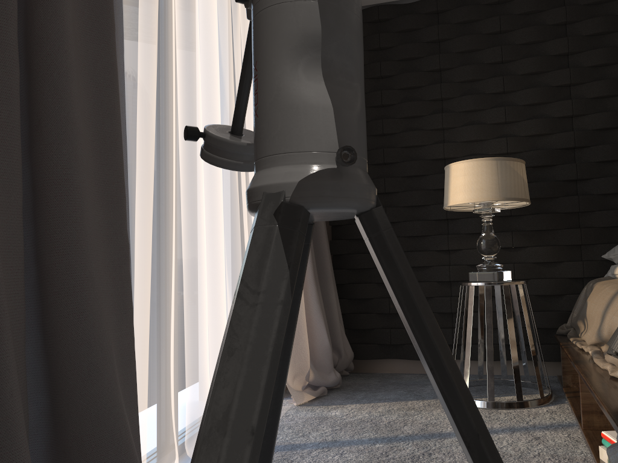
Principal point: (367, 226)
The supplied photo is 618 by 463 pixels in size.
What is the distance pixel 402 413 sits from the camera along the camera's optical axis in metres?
2.53

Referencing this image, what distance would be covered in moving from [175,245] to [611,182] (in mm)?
2581

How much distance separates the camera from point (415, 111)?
3.51 meters

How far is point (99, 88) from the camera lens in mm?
1021

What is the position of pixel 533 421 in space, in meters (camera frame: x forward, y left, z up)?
(2.34, -0.73, -0.86)

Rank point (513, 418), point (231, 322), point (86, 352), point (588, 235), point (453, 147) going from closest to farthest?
1. point (231, 322)
2. point (86, 352)
3. point (513, 418)
4. point (588, 235)
5. point (453, 147)

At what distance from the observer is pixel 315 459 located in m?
1.96

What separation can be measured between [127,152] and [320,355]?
1864 millimetres

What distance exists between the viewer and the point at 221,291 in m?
1.87

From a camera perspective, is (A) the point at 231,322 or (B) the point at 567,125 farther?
(B) the point at 567,125

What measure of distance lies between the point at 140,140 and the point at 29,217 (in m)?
0.53

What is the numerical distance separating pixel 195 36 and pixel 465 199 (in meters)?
1.53

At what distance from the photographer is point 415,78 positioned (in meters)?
3.53

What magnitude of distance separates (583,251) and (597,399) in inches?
67.4

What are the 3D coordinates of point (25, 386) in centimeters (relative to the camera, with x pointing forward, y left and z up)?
(79, 51, -24)

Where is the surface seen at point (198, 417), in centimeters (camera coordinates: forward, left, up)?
(168, 53, -61)

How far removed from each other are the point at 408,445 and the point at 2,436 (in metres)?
1.63

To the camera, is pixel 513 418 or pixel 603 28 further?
pixel 603 28

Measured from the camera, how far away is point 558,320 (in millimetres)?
3199

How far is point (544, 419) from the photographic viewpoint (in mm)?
2351

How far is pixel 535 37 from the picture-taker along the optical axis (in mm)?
3347

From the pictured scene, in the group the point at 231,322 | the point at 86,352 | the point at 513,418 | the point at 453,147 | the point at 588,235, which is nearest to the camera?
the point at 231,322

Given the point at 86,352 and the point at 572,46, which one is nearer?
the point at 86,352
